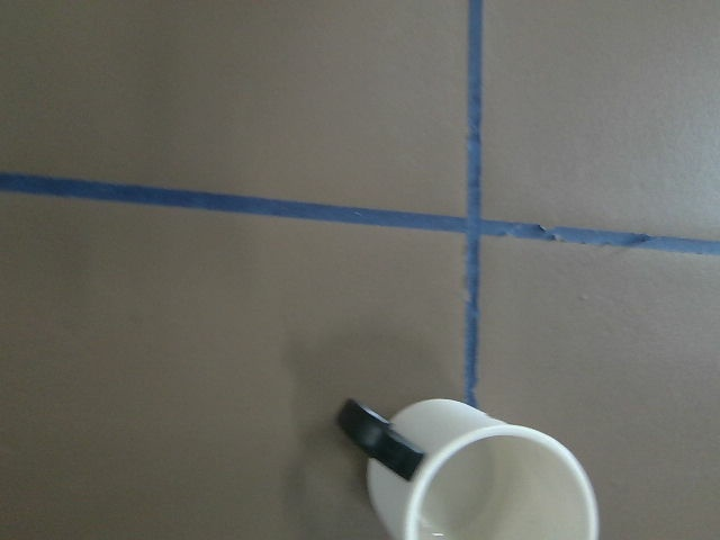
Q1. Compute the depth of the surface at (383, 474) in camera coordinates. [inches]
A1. 11.3 inches.

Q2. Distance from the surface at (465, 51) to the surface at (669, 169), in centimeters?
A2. 15.8 centimeters.

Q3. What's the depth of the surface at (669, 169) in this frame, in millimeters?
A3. 340 millimeters.

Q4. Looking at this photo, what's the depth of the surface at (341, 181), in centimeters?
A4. 29.0 centimeters.

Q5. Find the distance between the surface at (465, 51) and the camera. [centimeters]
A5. 30.5 centimeters.

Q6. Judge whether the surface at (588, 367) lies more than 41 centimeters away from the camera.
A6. No.

